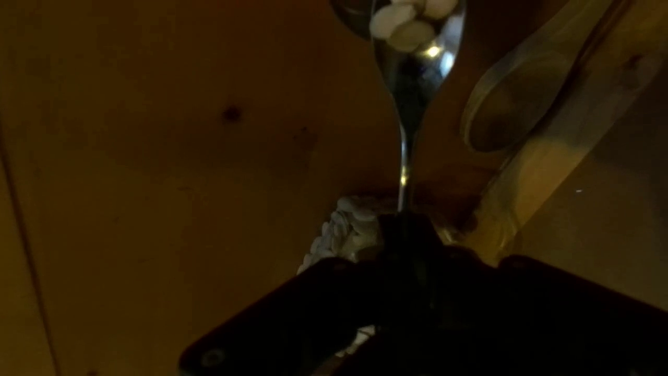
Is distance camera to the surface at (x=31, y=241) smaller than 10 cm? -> No.
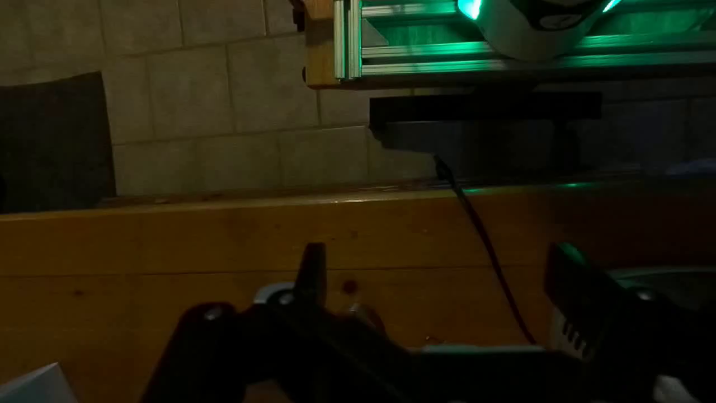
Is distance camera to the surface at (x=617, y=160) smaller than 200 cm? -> Yes.
